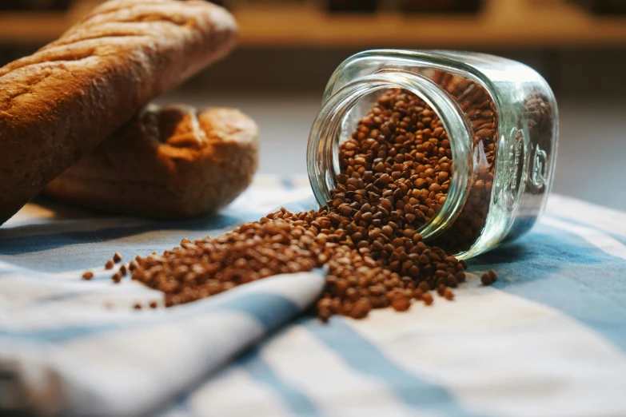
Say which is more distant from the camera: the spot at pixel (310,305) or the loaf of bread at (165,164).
the loaf of bread at (165,164)
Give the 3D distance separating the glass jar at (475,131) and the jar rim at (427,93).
around 3.0 centimetres
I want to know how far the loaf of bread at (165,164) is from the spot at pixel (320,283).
around 18.7 centimetres
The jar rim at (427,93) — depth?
around 51.4 centimetres
